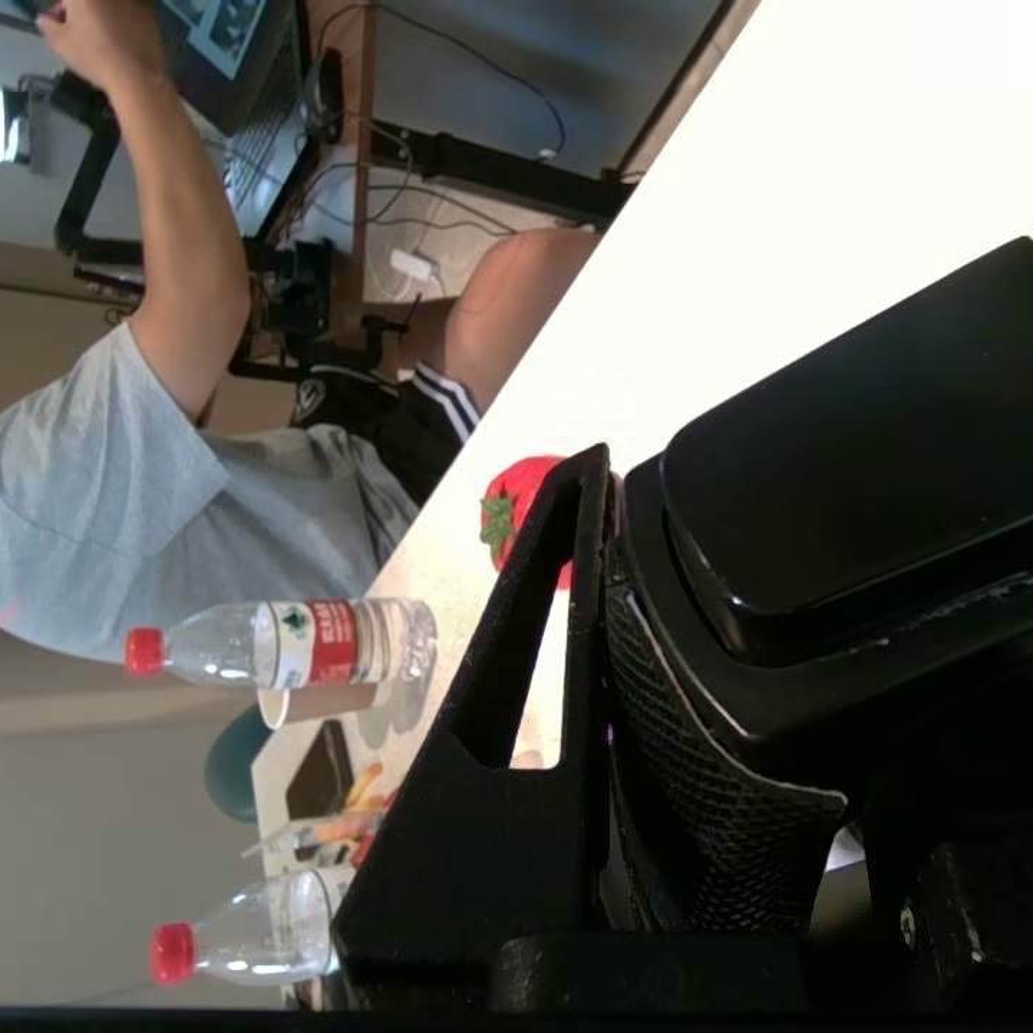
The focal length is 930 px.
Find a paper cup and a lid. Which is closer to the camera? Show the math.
Paper cup: pixel (287, 708), depth ≈ 71.5 cm
Lid: pixel (172, 949), depth ≈ 54.0 cm
Comparison: 54.0 < 71.5
Closer to the camera: lid
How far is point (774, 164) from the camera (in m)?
0.420
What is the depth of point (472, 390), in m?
1.105
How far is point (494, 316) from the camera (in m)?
1.084
